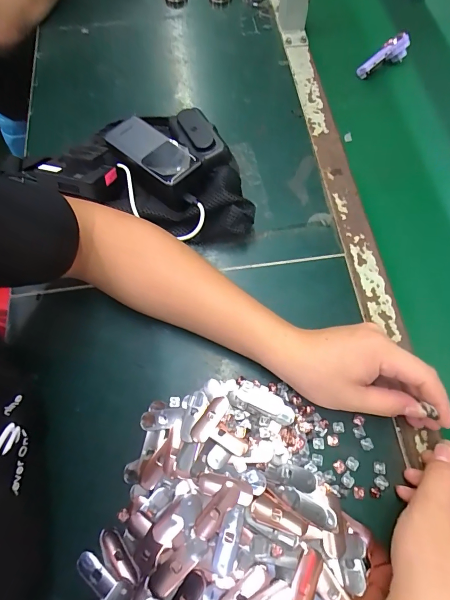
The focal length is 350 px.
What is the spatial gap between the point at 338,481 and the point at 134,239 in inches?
11.86

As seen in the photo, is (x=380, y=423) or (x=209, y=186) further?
(x=209, y=186)

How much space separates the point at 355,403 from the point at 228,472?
0.436 ft

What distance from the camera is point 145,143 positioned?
0.408 metres

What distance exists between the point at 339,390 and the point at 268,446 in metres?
0.091

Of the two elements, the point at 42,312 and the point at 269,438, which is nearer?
the point at 269,438

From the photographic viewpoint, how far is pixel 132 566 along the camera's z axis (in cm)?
30.6

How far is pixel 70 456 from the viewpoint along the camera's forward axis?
1.133 ft

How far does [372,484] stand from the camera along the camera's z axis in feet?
1.077

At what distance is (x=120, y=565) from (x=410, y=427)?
29.8 centimetres

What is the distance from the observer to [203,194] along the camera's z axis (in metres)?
0.402

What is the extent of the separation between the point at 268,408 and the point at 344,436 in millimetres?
78

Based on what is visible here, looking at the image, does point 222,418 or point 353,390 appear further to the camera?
point 222,418

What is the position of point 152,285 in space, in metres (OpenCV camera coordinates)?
(-0.071, -0.014, 0.343)

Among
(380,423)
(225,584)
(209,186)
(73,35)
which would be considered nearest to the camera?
(225,584)

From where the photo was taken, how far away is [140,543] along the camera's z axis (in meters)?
0.312

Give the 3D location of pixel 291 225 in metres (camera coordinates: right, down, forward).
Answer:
(0.083, -0.094, 0.438)

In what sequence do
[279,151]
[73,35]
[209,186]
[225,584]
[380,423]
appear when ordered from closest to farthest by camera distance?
1. [225,584]
2. [380,423]
3. [209,186]
4. [279,151]
5. [73,35]

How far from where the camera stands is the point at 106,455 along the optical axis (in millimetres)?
344

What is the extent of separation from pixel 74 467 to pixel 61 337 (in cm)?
13.7

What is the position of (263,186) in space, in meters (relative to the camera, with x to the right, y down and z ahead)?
(0.050, -0.148, 0.456)

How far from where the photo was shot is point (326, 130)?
19.19 inches

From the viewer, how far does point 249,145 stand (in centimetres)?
47.5
